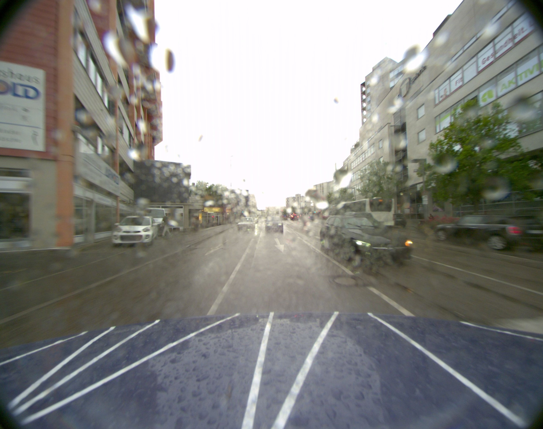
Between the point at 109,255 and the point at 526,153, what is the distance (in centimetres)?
2675

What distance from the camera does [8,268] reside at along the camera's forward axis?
540 cm

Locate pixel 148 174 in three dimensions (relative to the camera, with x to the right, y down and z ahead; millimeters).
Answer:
(-13540, -4622, 20781)

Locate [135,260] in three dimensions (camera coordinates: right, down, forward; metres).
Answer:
(-5.23, 1.68, 7.28)

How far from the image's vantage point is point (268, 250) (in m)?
8.89

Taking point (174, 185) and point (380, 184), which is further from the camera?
point (380, 184)

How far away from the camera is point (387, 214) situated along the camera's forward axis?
16.6 meters

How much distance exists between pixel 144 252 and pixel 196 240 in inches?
157

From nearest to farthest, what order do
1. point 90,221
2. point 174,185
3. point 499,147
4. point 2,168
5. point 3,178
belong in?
point 2,168, point 3,178, point 90,221, point 499,147, point 174,185

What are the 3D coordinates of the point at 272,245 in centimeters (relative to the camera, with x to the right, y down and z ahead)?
(0, 154, 1017)

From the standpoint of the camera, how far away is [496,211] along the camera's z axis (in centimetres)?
2029

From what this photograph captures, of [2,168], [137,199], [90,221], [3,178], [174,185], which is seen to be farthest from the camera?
[174,185]

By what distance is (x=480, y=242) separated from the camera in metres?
8.10

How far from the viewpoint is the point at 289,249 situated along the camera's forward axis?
8755 mm

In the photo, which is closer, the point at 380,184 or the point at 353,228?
the point at 353,228

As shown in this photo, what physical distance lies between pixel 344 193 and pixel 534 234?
44193 millimetres

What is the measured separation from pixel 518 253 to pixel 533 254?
0.88m

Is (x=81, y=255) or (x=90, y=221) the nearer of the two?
(x=81, y=255)

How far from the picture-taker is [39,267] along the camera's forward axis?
574 cm

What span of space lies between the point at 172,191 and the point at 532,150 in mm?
33189

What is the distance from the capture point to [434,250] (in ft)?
25.7

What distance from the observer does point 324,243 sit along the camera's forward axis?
27.7ft

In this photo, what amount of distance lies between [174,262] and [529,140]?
26693mm
